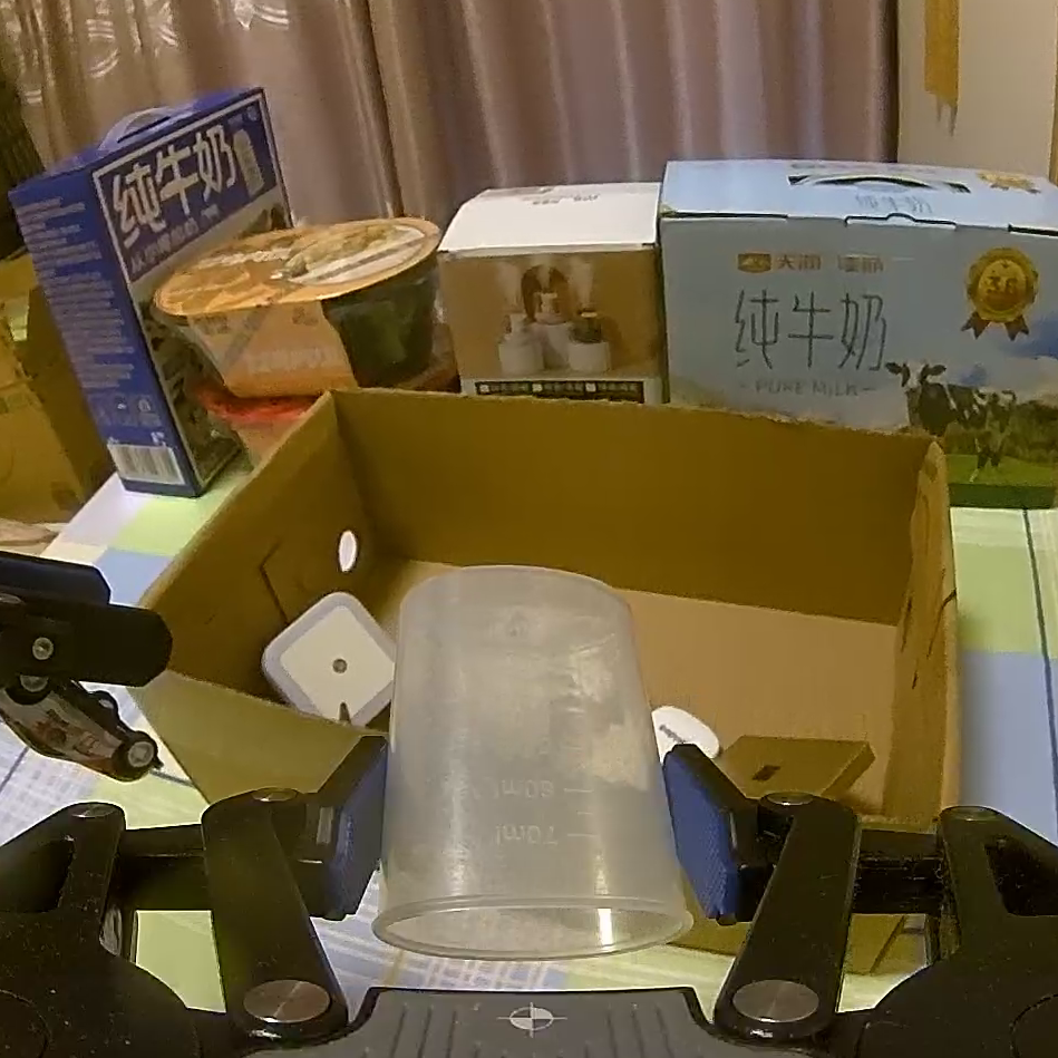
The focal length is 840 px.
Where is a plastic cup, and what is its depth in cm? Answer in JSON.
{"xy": [529, 838], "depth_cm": 11.6}
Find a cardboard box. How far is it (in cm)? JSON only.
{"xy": [869, 294], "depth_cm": 42.5}
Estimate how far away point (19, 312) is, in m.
1.005
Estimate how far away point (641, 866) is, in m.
0.117
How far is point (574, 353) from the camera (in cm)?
49.8
